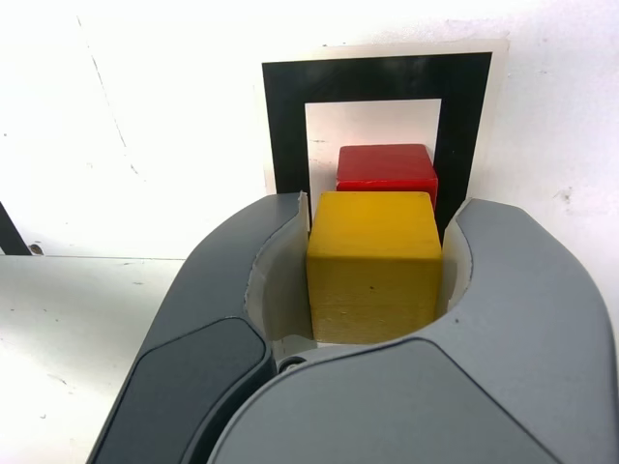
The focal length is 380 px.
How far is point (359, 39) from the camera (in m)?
0.16
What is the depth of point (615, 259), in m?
0.20
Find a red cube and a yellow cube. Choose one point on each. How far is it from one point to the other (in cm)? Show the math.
Red cube: pixel (374, 168), depth ≈ 16.0 cm
Yellow cube: pixel (374, 246), depth ≈ 11.5 cm
Gap in the image plane ≈ 3.2 cm
Depth gap = 16.0 − 11.5 = 4.5 cm
Distance = √(gap in the image plane² + depth gap²) = √(3.2² + 4.5²) = 5.5 cm
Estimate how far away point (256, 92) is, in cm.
17.4
